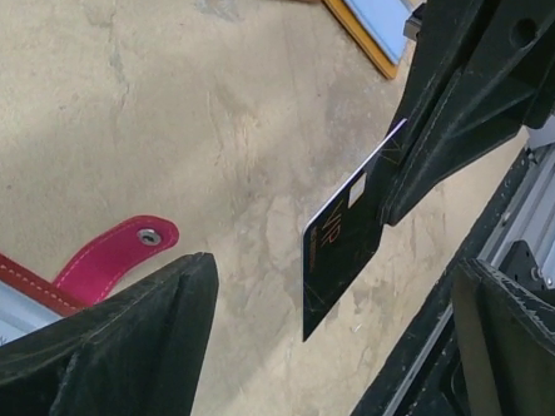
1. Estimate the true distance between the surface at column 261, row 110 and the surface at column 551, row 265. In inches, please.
Straight line: 15.5 inches.
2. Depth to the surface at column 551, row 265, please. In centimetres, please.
Its depth is about 54.6 centimetres.
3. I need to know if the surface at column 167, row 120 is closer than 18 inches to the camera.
yes
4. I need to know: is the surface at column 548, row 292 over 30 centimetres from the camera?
yes
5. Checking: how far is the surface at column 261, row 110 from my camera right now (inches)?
The camera is 12.8 inches from the surface at column 261, row 110.
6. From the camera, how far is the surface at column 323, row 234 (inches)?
Estimated at 6.6 inches.
